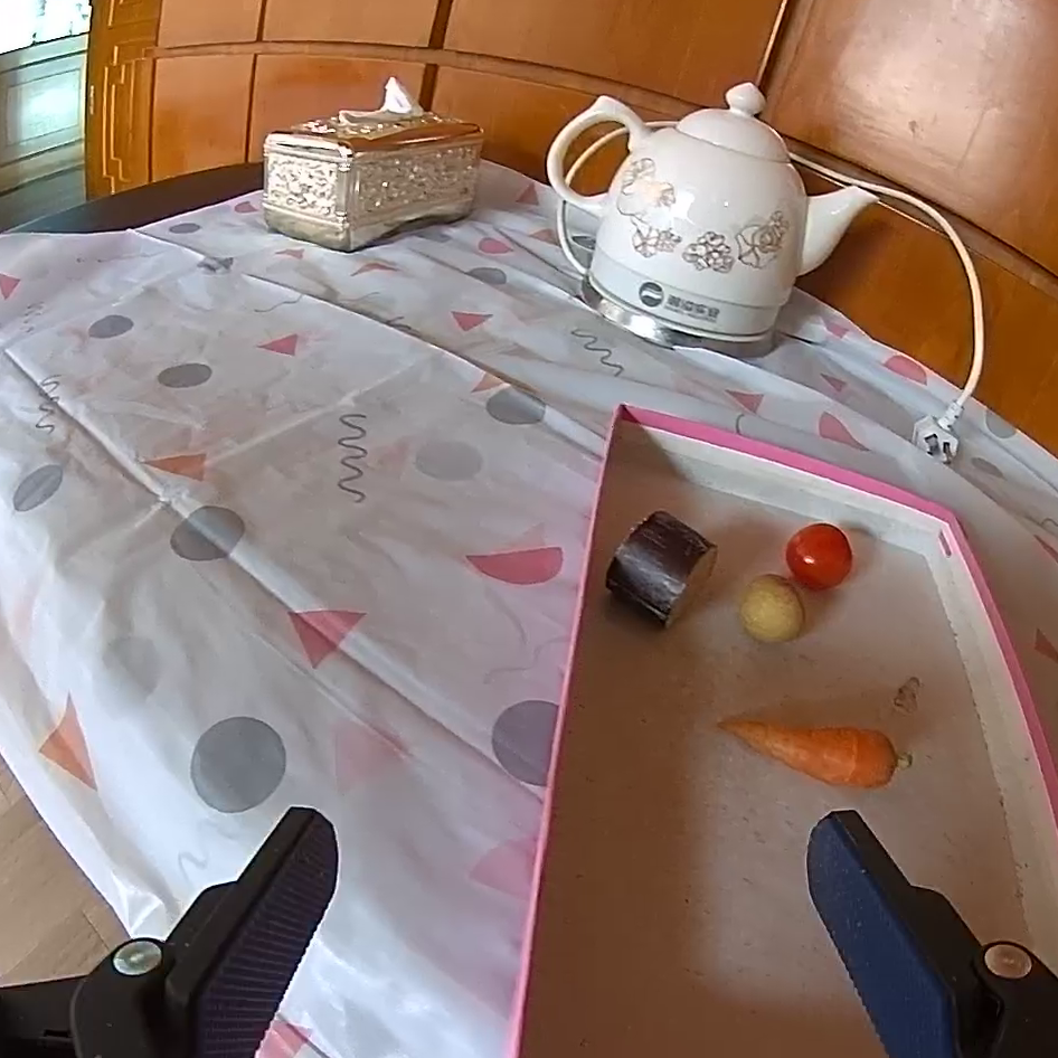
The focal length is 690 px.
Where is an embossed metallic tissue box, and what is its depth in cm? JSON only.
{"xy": [372, 172], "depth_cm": 42.8}
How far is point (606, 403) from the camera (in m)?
0.355
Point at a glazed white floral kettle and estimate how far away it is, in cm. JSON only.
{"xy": [695, 234], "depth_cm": 38.1}
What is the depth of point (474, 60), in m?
0.531
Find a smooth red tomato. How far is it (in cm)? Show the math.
Position in the image: (820, 555)
Opposite edges: (810, 523), (828, 589)
Size in pixels = sqrt((828 - 810)^2 + (589 - 523)^2) = 68 px
Actual size: about 2.9 cm
Depth = focal length * actual size / size in pixels = 690 * 2.9 / 68 = 29.4 cm
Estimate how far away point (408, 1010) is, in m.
0.152
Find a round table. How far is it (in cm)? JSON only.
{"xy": [152, 474], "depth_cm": 24.9}
